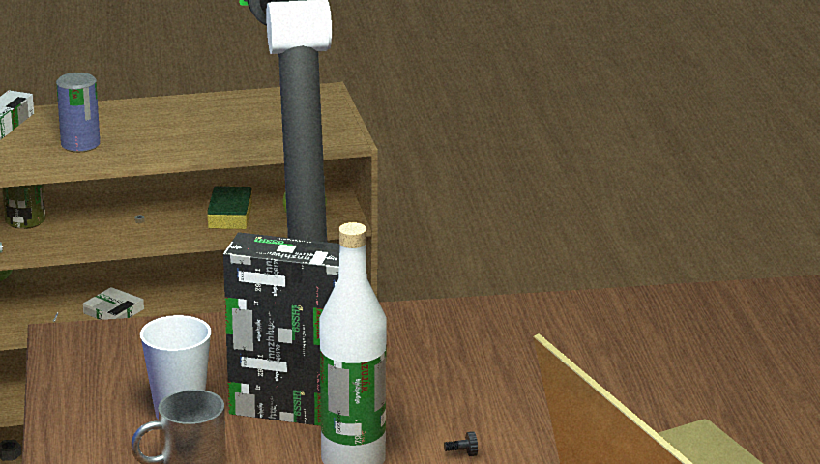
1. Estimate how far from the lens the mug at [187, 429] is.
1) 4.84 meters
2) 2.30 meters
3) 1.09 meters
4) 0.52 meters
2)
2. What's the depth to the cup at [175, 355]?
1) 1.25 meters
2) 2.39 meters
2)
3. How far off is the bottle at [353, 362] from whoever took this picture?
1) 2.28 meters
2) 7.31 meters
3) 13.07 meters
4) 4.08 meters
1)
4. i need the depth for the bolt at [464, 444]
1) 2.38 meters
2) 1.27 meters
1)
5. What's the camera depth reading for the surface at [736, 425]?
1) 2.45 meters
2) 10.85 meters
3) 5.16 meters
1)
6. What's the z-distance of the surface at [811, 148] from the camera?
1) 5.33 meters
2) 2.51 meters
1)
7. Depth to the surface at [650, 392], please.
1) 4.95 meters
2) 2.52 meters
2)
